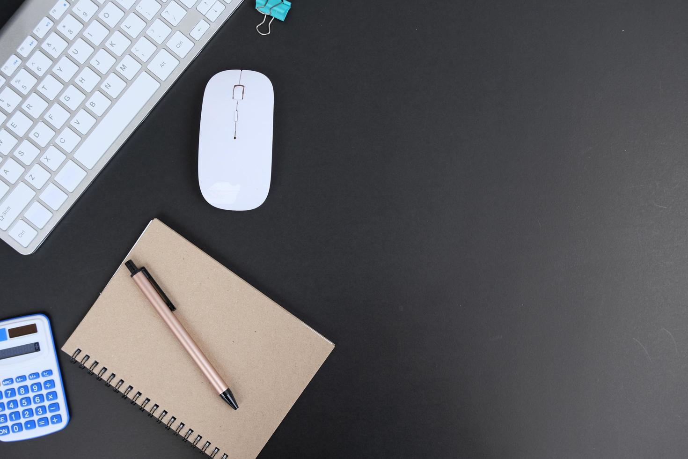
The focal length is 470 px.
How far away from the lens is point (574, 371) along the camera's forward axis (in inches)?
23.8

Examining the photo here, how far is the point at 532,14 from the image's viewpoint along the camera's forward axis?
62 centimetres

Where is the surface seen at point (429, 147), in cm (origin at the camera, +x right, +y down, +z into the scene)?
(11, -11, 61)

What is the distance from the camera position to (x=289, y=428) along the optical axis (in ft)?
1.95

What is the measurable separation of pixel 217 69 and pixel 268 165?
0.15 metres

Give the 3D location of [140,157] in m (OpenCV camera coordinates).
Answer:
(-0.25, -0.09, 0.59)

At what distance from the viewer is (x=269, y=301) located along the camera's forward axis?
586 mm

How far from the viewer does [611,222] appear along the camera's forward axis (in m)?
0.61

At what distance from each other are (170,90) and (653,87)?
2.03 ft

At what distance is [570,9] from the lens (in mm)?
616

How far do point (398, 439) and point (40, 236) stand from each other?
50 cm

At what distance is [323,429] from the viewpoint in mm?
597

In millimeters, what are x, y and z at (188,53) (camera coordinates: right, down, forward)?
(-188, -214, 572)

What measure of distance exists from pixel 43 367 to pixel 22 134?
277mm

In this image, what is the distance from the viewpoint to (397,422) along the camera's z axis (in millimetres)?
600

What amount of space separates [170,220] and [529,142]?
47 cm

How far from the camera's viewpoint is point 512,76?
24.1 inches

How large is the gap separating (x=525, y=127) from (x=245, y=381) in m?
0.48
